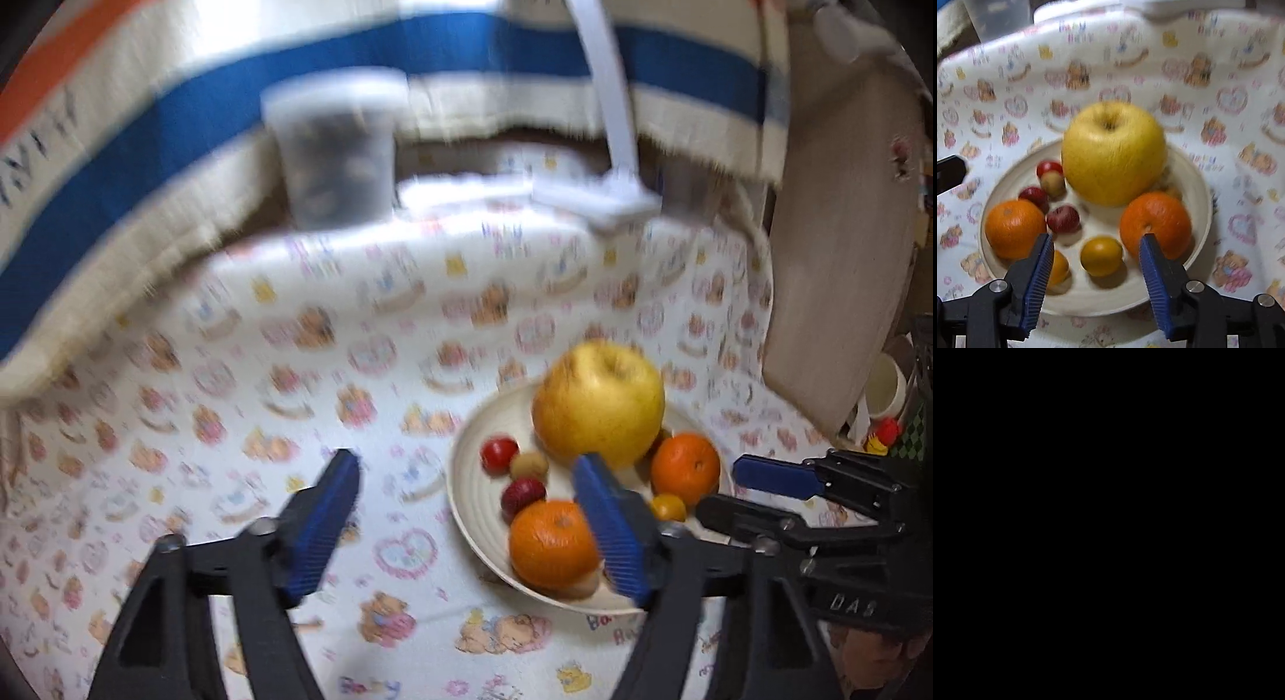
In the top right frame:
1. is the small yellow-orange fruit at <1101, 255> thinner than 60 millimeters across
Yes
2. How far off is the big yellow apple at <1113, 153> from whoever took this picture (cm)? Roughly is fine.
17 centimeters
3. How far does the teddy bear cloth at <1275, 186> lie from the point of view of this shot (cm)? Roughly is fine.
22 centimeters
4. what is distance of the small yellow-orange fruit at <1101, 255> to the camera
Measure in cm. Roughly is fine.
15 centimeters
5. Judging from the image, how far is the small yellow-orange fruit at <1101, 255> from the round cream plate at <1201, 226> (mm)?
75 millimeters
